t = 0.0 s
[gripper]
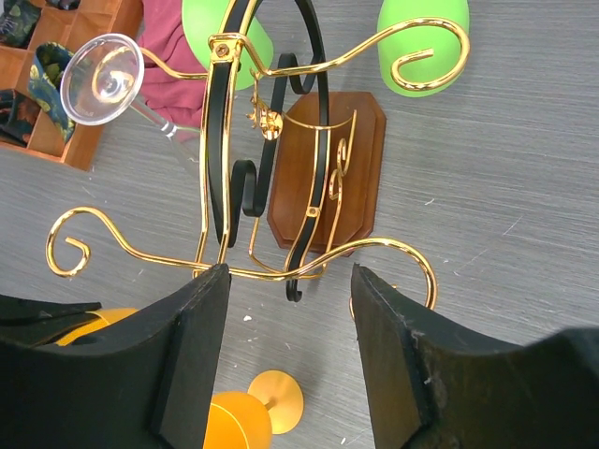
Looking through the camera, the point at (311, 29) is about 352 mm away.
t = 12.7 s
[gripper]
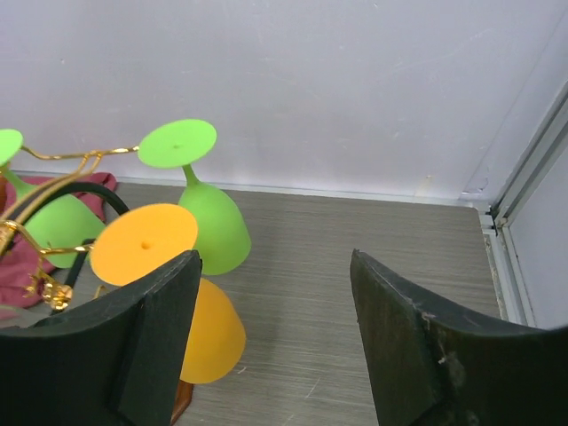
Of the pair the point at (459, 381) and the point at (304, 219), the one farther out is the point at (304, 219).
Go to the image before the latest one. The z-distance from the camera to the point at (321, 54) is 382 mm.
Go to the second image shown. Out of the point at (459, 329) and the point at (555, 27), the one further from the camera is the point at (555, 27).
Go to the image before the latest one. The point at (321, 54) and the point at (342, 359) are 345 mm apart.
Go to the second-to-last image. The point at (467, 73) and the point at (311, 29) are 220 mm apart.
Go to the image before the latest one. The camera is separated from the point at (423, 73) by 327 mm.
